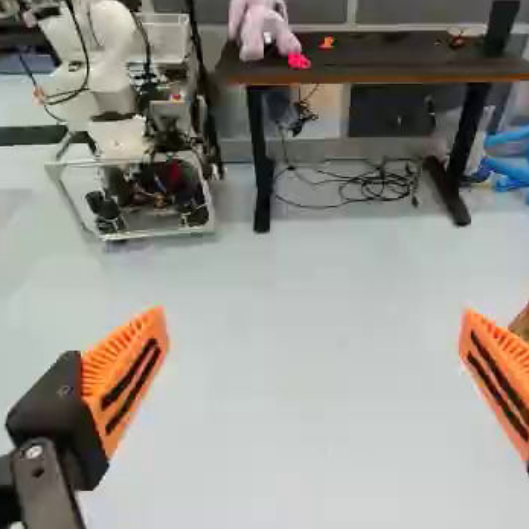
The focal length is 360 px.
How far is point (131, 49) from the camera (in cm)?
112.9
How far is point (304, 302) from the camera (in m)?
1.275
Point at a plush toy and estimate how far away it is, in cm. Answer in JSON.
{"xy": [258, 8], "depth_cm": 119.7}
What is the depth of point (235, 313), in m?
1.236
